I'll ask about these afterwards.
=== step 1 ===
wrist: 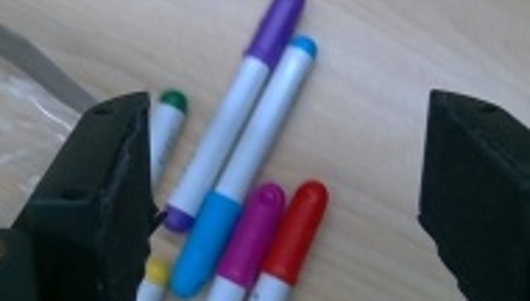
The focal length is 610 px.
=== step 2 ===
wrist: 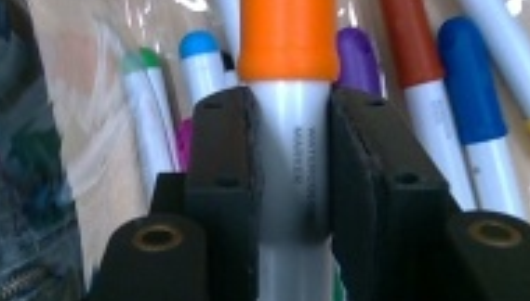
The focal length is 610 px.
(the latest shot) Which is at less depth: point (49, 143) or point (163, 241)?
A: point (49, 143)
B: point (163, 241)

B

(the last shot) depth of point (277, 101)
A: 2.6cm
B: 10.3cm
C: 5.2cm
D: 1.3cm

B

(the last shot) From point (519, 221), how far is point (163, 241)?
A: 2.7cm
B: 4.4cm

B

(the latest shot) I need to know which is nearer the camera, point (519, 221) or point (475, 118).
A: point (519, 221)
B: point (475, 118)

A

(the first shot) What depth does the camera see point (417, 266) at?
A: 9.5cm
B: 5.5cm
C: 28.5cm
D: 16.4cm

C

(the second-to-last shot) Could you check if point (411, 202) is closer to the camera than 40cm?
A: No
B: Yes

B

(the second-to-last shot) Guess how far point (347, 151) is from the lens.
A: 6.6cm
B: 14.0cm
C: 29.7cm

C

